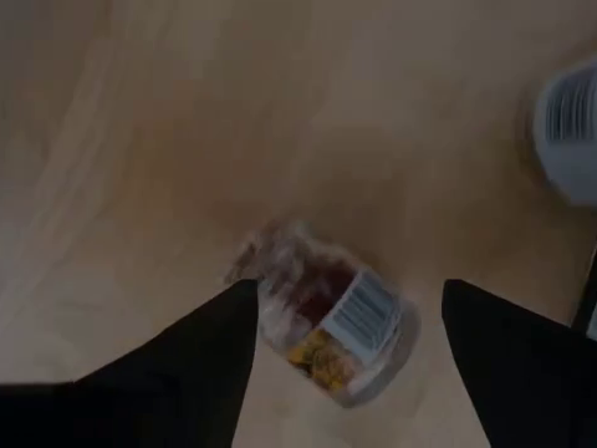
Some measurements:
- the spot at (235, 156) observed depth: 15.0 centimeters
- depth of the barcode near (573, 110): 10.6 centimeters
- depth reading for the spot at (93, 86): 15.2 centimeters
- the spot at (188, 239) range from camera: 15.7 centimeters
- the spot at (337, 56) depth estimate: 14.1 centimeters
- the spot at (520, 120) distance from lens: 13.7 centimeters
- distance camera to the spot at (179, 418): 6.0 centimeters
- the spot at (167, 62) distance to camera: 14.8 centimeters
